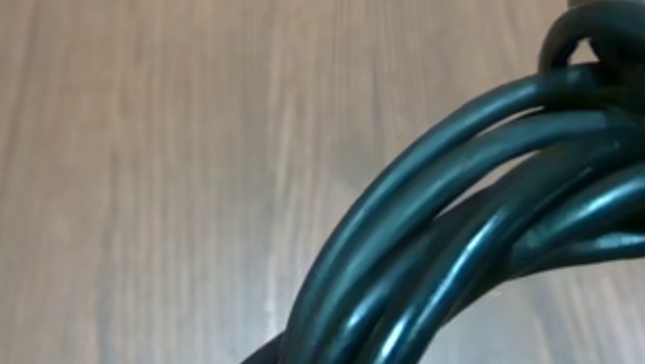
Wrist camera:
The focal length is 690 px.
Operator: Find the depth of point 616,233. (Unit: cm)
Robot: 9.6
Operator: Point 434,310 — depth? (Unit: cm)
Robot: 8.5
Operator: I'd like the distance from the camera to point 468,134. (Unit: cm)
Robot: 9.9
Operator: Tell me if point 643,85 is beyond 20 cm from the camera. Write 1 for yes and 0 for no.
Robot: 0
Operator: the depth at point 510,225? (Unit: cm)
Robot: 8.9
